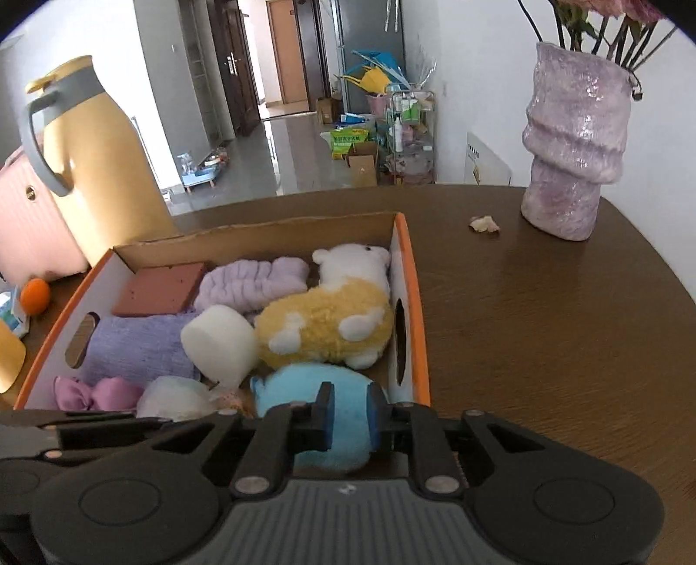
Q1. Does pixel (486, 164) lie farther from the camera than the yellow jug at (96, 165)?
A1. Yes.

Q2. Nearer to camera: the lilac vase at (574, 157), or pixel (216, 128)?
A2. The lilac vase at (574, 157).

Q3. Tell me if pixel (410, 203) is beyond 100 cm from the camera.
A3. No.

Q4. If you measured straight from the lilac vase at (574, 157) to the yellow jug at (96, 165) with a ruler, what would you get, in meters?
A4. 0.524 m.

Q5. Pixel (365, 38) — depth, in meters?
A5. 1.890 m.

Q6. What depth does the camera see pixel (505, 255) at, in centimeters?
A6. 32.5 cm.

